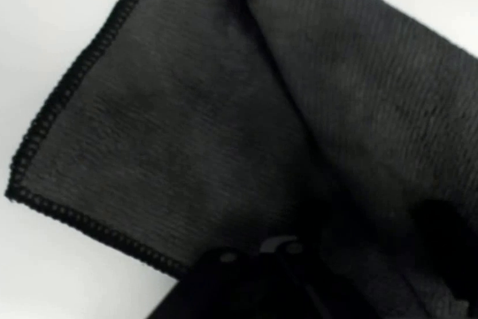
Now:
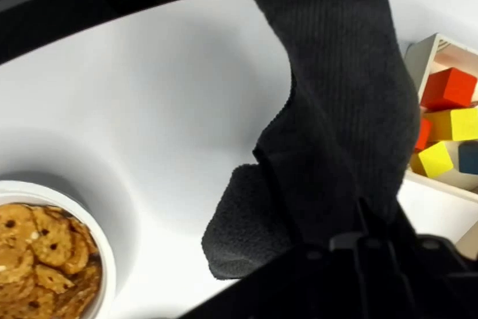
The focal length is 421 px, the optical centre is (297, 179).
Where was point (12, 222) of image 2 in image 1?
out of view
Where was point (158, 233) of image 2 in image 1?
out of view
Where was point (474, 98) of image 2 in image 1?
out of view
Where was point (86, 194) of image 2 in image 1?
out of view
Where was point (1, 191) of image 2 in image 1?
out of view
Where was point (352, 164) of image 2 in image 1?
moved
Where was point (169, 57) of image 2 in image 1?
out of view
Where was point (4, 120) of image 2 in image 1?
out of view
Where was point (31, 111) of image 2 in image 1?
out of view
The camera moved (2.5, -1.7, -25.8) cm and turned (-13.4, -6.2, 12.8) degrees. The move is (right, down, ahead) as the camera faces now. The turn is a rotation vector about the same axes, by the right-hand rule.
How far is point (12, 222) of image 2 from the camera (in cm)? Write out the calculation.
Same point in image 1: out of view, so can't triangulate
Depth by eye ≈ 36.2 cm
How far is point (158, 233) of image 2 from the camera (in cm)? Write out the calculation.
Same point in image 1: out of view, so can't triangulate
Depth by eye ≈ 41.1 cm
